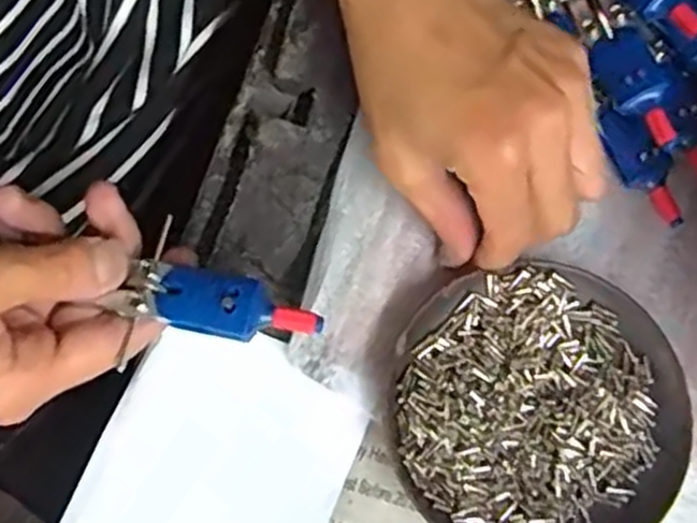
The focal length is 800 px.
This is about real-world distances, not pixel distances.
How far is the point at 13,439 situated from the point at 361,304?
246 mm

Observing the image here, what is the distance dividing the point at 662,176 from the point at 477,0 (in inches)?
4.79

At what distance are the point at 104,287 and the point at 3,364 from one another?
4.1 centimetres

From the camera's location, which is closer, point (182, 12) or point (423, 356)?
point (423, 356)

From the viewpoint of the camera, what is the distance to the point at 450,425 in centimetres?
30.5

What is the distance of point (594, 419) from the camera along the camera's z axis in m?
0.31

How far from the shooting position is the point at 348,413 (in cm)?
32.2

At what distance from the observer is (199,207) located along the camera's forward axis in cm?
34.3

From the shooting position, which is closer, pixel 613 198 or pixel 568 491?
pixel 568 491

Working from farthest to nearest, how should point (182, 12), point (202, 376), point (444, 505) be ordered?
point (182, 12) → point (202, 376) → point (444, 505)

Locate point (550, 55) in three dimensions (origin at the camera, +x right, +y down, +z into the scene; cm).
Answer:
(7.1, -7.2, 28.2)

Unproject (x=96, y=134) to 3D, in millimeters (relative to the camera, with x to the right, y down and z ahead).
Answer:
(-118, -59, 386)

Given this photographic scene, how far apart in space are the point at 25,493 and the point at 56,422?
0.145 ft

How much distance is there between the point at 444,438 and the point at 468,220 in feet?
0.28

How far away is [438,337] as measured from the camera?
0.32 metres

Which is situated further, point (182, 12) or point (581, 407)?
point (182, 12)

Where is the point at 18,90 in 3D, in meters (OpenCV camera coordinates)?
(-0.129, -0.067, 0.324)

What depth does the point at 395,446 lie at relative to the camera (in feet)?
0.99

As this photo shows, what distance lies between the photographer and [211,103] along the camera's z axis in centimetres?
57.8

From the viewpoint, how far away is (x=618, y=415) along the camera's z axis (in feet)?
1.02

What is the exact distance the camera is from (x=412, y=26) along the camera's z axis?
279mm

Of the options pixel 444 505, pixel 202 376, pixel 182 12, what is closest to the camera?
pixel 444 505

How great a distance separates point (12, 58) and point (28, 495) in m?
0.26
